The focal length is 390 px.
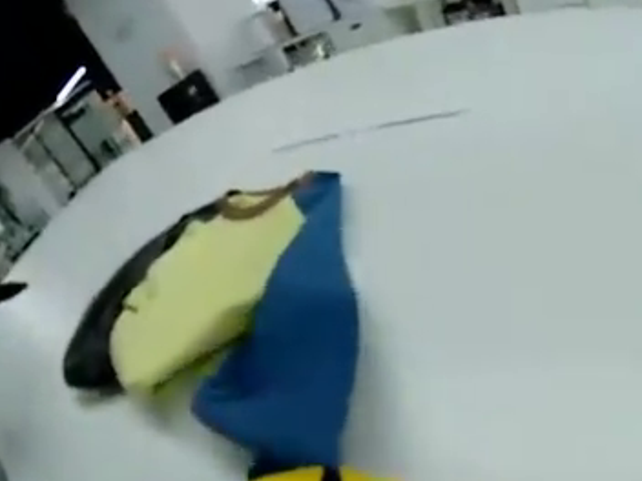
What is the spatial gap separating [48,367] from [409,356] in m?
0.50

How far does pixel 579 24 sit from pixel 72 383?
906mm

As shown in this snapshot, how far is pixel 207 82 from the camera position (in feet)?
8.87

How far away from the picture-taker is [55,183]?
4818mm

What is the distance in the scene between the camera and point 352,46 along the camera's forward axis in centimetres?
222.4

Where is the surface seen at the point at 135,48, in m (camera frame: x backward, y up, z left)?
(-2.716, 1.707, 1.564)

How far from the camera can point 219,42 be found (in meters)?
2.79

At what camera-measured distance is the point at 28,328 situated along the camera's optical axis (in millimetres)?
591

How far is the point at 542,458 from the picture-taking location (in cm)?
12.5

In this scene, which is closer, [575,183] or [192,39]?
[575,183]

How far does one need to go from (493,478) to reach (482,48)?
24.78 inches

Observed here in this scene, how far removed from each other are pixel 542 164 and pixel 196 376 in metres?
0.32

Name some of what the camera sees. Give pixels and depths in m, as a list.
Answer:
- strip (427, 119): 0.415 m
- garment (186, 305): 0.278 m

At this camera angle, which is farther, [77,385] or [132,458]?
[77,385]

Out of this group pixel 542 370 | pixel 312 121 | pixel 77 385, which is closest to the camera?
pixel 542 370

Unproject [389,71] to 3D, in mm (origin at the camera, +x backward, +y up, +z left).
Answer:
(-623, 301, -118)

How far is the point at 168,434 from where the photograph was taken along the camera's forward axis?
0.23 metres

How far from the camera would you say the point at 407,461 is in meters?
0.15
